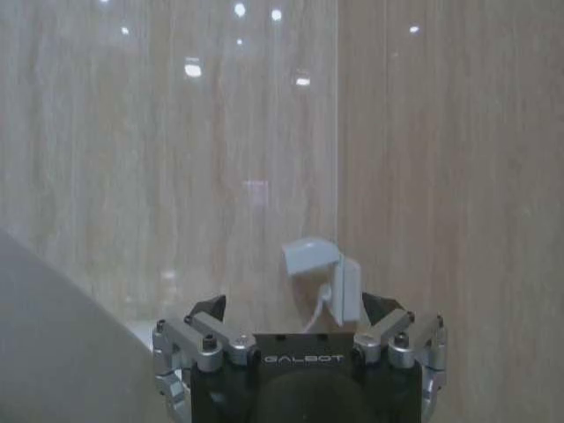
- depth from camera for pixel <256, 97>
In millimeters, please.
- Depth: 613 mm.
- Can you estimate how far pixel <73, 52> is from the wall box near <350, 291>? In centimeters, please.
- Estimated: 66.4 cm.
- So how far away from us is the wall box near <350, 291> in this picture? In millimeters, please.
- About 541 mm.
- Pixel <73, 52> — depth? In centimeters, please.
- Maybe 57.4 cm.
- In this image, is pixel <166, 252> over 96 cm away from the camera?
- no
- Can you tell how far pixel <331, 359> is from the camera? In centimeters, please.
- Depth: 12.3 cm.
